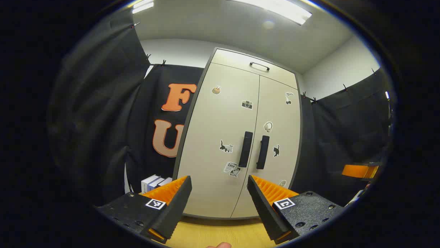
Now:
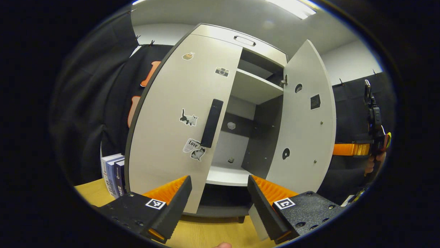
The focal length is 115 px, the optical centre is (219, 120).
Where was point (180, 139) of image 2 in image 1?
[221, 163]
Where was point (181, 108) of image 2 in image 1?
[219, 140]
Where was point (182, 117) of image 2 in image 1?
[221, 147]
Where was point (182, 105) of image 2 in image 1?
[219, 136]
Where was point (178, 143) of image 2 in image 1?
[220, 166]
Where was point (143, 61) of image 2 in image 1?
[158, 82]
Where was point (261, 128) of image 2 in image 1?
hidden
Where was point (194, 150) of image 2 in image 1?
[232, 169]
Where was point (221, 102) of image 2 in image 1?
[251, 133]
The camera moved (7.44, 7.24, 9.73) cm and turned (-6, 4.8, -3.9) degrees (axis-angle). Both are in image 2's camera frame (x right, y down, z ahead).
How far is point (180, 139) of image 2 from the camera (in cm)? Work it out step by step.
In image 1: (221, 163)
Lens distortion: too large to triangulate
Estimated depth ≈ 31.4 cm
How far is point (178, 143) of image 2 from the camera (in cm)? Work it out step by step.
In image 1: (220, 166)
Lens distortion: too large to triangulate
Estimated depth ≈ 31.1 cm
